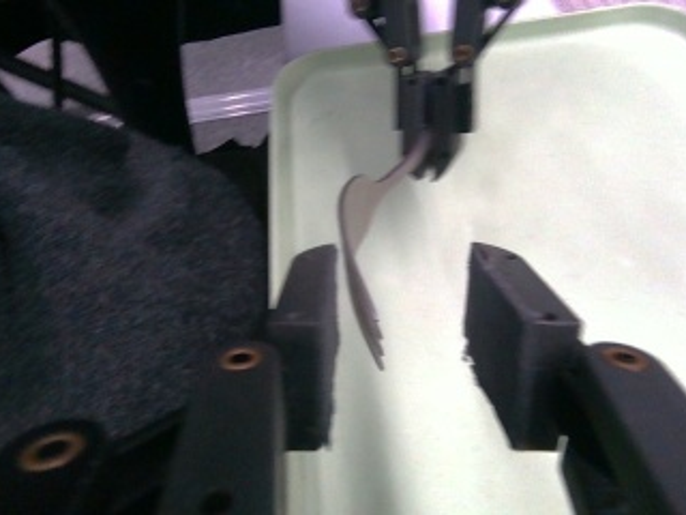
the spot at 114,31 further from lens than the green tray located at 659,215 yes
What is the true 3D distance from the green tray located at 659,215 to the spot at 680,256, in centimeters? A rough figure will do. 2 cm
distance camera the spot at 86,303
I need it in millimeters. 202 mm
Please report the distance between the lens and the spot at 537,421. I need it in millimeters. 76 mm
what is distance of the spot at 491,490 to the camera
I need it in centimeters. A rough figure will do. 17 cm
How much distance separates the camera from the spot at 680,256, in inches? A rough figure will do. 8 in
